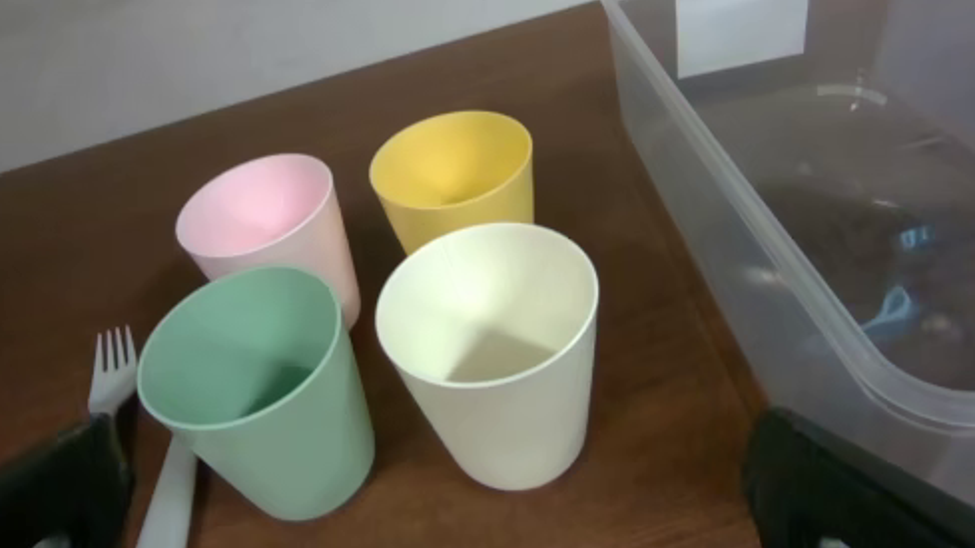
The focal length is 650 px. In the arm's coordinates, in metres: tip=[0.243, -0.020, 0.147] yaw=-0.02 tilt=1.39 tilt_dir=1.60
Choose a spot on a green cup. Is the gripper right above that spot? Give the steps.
Green cup: pixel (248, 365)
Going straight down, the gripper lands: below the image
Gap right in the image ≈ -0.114 m
Gap up in the image ≈ 0.131 m
Image right, in the arm's axes = (cos(yaw), sin(yaw)) = (cos(-0.02), sin(-0.02)) = (1.000, -0.020)
Image up, in the arm's axes = (-sin(yaw), cos(yaw)) = (0.020, 1.000)
Move = gap right × image right + gap up × image up = -0.114 × (1.000, -0.020) + 0.131 × (0.020, 1.000) = (-0.111, 0.133) m
Target = tip + move = (0.243, -0.020) + (-0.111, 0.133) = (0.132, 0.113) m
Distance to move = √((-0.111)² + 0.133²) = 0.173 m
Lined up (within 0.02 m)? 0.173 ≥ 0.02, so no
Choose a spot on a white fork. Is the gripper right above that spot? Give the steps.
White fork: pixel (114, 347)
Going straight down, the gripper lands: below the image
Gap right in the image ≈ -0.231 m
Gap up in the image ≈ 0.197 m
Image right, in the arm's axes = (cos(yaw), sin(yaw)) = (cos(-0.02), sin(-0.02)) = (1.000, -0.020)
Image up, in the arm's axes = (-sin(yaw), cos(yaw)) = (0.020, 1.000)
Move = gap right × image right + gap up × image up = -0.231 × (1.000, -0.020) + 0.197 × (0.020, 1.000) = (-0.227, 0.202) m
Target = tip + move = (0.243, -0.020) + (-0.227, 0.202) = (0.016, 0.182) m
Distance to move = √((-0.227)² + 0.202²) = 0.304 m
Lined up (within 0.02 m)? 0.304 ≥ 0.02, so no
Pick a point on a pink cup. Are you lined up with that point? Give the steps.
Pink cup: pixel (262, 218)
Going straight down, the gripper lands: below the image
Gap right in the image ≈ -0.120 m
Gap up in the image ≈ 0.215 m
Image right, in the arm's axes = (cos(yaw), sin(yaw)) = (cos(-0.02), sin(-0.02)) = (1.000, -0.020)
Image up, in the arm's axes = (-sin(yaw), cos(yaw)) = (0.020, 1.000)
Move = gap right × image right + gap up × image up = -0.120 × (1.000, -0.020) + 0.215 × (0.020, 1.000) = (-0.116, 0.217) m
Target = tip + move = (0.243, -0.020) + (-0.116, 0.217) = (0.127, 0.197) m
Distance to move = √((-0.116)² + 0.217²) = 0.246 m
Lined up (within 0.02 m)? 0.246 ≥ 0.02, so no
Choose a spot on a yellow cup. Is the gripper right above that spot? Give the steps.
Yellow cup: pixel (451, 168)
Going straight down, the gripper lands: below the image
Gap right in the image ≈ -0.018 m
Gap up in the image ≈ 0.229 m
Image right, in the arm's axes = (cos(yaw), sin(yaw)) = (cos(-0.02), sin(-0.02)) = (1.000, -0.020)
Image up, in the arm's axes = (-sin(yaw), cos(yaw)) = (0.020, 1.000)
Move = gap right × image right + gap up × image up = -0.018 × (1.000, -0.020) + 0.229 × (0.020, 1.000) = (-0.013, 0.229) m
Target = tip + move = (0.243, -0.020) + (-0.013, 0.229) = (0.230, 0.209) m
Distance to move = √((-0.013)² + 0.229²) = 0.229 m
Lined up (within 0.02 m)? 0.229 ≥ 0.02, so no
